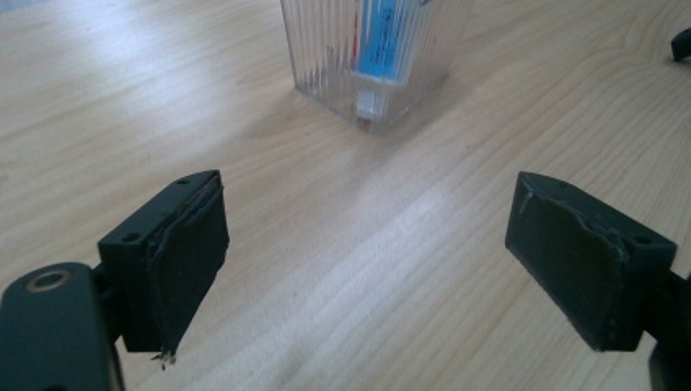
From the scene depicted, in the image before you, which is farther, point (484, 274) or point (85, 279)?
point (484, 274)

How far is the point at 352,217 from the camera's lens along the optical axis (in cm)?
20.4

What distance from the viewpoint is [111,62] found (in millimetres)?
277

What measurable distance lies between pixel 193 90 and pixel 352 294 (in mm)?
192

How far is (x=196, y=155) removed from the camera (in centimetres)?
22.6

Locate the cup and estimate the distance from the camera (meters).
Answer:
[370, 57], 0.212 meters

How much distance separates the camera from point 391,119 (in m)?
0.248

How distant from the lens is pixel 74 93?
0.256 metres

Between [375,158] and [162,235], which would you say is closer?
[162,235]

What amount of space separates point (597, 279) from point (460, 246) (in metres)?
0.126

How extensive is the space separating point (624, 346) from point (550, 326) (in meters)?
0.118

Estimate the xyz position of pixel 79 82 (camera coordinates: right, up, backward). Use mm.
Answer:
(-200, 85, -263)

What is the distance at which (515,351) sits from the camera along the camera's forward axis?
16.5 cm

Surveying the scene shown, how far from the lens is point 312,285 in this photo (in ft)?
0.593

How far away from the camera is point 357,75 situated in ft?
0.731

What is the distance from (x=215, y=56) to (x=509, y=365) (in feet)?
0.957

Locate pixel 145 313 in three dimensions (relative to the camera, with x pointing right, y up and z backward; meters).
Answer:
(-0.038, -0.022, -0.067)

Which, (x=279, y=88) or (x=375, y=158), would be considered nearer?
(x=375, y=158)
